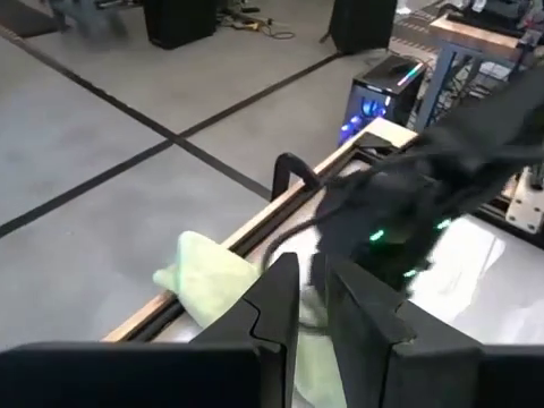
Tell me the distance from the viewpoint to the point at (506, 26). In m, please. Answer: Roughly 1.49 metres.
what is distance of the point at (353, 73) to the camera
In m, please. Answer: Roughly 3.14 metres.
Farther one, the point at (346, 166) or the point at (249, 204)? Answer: The point at (249, 204).
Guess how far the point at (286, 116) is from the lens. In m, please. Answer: Roughly 2.55 metres.
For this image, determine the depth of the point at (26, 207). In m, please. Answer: Roughly 1.80 metres.
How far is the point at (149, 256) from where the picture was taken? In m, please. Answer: Roughly 1.61 metres.
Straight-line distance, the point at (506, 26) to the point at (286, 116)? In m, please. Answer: Roughly 1.38 metres.
